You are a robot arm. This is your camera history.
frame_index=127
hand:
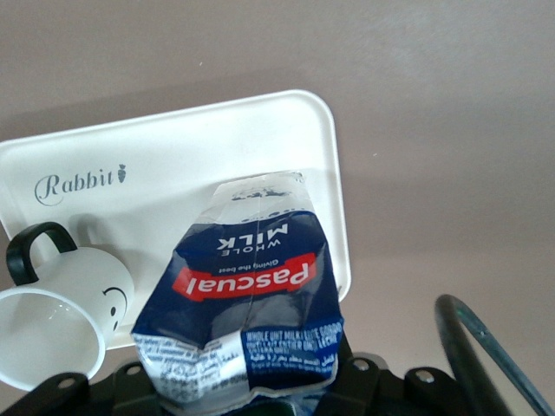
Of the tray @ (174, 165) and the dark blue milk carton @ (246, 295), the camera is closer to the dark blue milk carton.
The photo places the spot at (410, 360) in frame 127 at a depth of 392 mm.
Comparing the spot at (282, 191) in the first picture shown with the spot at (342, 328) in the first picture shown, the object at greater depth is the spot at (282, 191) in the first picture shown.
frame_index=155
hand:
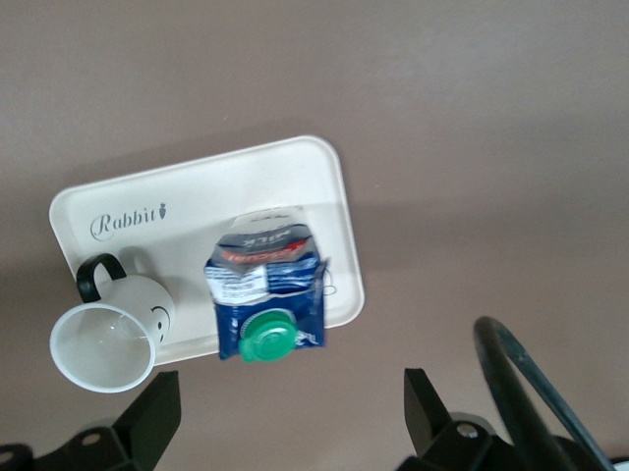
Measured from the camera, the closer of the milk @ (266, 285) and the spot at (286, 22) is the milk @ (266, 285).
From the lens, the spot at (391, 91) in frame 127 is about 297 mm away.
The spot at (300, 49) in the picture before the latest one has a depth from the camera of 282 mm.
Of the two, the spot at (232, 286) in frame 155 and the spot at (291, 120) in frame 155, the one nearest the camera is the spot at (232, 286) in frame 155.
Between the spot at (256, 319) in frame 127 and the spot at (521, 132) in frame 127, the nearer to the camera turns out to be the spot at (256, 319) in frame 127.
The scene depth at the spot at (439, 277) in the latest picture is 452 mm.
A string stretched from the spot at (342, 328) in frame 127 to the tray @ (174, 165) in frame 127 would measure 239 mm.
